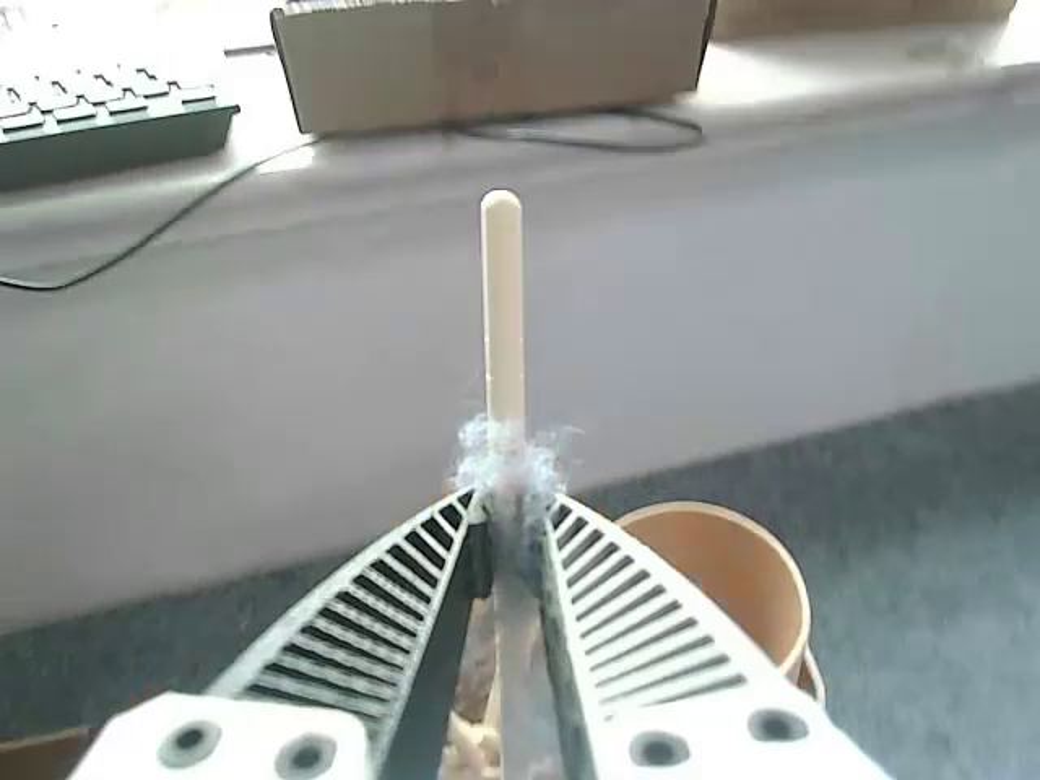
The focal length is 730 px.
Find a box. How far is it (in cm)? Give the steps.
Location: (489, 56)
Edge pixels: (285, 74), (703, 45)
Span in pixels = sqrt((703 - 285)^2 + (74 - 45)^2) = 419 px
True span ≈ 17.9 cm
Distance from the camera = focal length * true span / span in pixels = 730 * 17.9 / 419 = 31.2 cm
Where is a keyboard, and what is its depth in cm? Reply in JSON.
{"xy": [98, 111], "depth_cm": 29.4}
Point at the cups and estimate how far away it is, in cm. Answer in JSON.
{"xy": [727, 572], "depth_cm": 26.9}
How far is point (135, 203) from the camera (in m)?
0.30
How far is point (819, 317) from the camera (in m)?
0.49
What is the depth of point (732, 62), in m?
0.37
